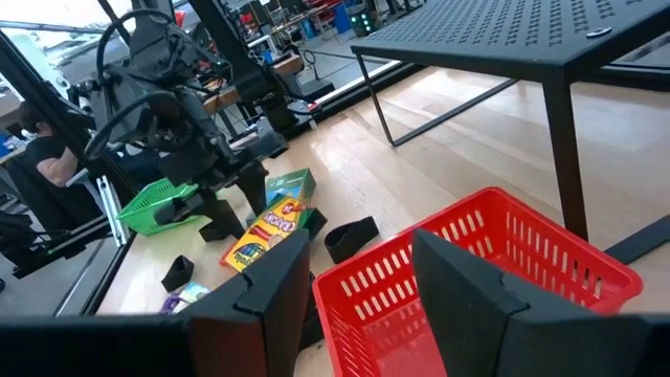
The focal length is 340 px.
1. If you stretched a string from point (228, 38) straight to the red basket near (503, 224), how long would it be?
56.2 cm.
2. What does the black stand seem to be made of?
It seems to be made of black-painted metal.
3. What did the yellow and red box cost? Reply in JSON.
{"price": null, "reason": "The photo doesn't show what the box cost."}
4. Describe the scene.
Several items, including colored baskets and small boxes, sit on a light wood-look surface beside a black stand with a perforated top. A dark robot arm reaches in from the upper left, and black gripper fingers show at the bottom. Behind them is a busy workspace with a person seated at the left.
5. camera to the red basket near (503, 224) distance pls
24.6 cm.
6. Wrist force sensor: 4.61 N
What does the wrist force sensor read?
The wrist force sensor reads 4.61 N.
